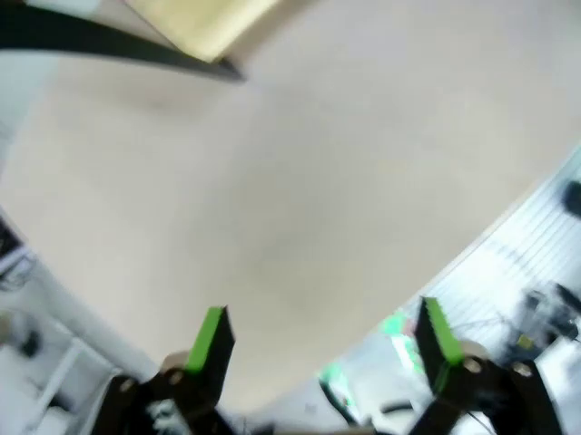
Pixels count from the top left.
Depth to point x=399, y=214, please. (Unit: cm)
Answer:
40 cm
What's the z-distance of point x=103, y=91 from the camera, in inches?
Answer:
13 in
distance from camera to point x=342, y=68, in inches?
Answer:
13 in
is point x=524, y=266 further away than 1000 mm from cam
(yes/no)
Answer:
no
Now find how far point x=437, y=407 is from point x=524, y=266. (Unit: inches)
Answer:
28 in
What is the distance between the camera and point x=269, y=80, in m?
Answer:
0.33 m
